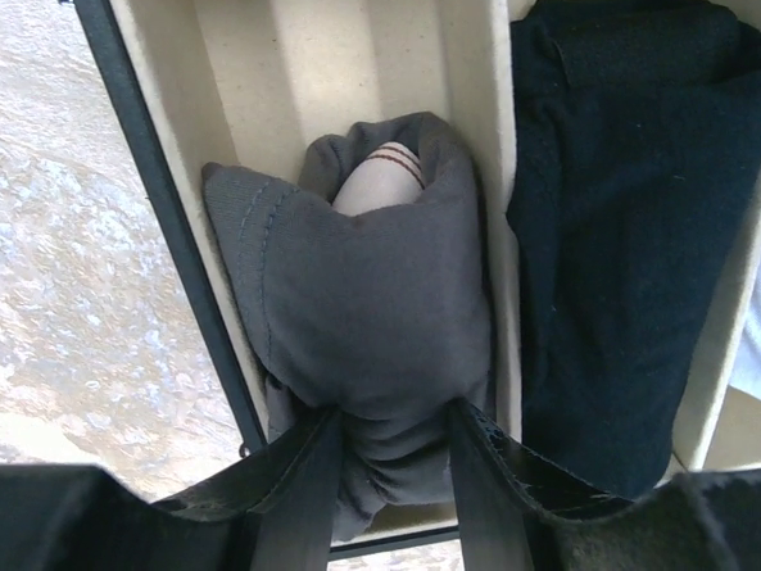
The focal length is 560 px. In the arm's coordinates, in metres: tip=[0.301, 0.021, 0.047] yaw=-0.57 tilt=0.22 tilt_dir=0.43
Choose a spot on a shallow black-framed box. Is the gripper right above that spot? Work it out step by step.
Shallow black-framed box: pixel (161, 25)
Spot straight below the gripper: (391, 407)
Error right in the picture ~ -0.040 m
Error up in the picture ~ 0.093 m
Picture right, in the arm's axes = (cos(yaw), sin(yaw)) = (cos(-0.57), sin(-0.57)) = (0.842, -0.540)
Picture up, in the arm's axes = (-sin(yaw), cos(yaw)) = (0.540, 0.842)
Move = error right * picture right + error up * picture up = -0.040 * (0.842, -0.540) + 0.093 * (0.540, 0.842) = (0.017, 0.100) m
New position = tip + move = (0.301, 0.021) + (0.017, 0.100) = (0.318, 0.121) m
Length of the move = sqrt(0.017**2 + 0.100**2) = 0.101 m
Lined up (within 0.02 m)? 0.101 >= 0.02, so no
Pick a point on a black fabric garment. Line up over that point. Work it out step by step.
Black fabric garment: pixel (652, 80)
Spot straight below the gripper: (391, 407)
Error right in the picture ~ 0.050 m
Error up in the picture ~ 0.083 m
Picture right, in the arm's axes = (cos(yaw), sin(yaw)) = (cos(-0.57), sin(-0.57)) = (0.842, -0.540)
Picture up, in the arm's axes = (-sin(yaw), cos(yaw)) = (0.540, 0.842)
Move = error right * picture right + error up * picture up = 0.050 * (0.842, -0.540) + 0.083 * (0.540, 0.842) = (0.087, 0.043) m
New position = tip + move = (0.301, 0.021) + (0.087, 0.043) = (0.388, 0.064) m
Length of the move = sqrt(0.087**2 + 0.043**2) = 0.097 m
Already lined up (within 0.02 m)? 0.097 >= 0.02, so no
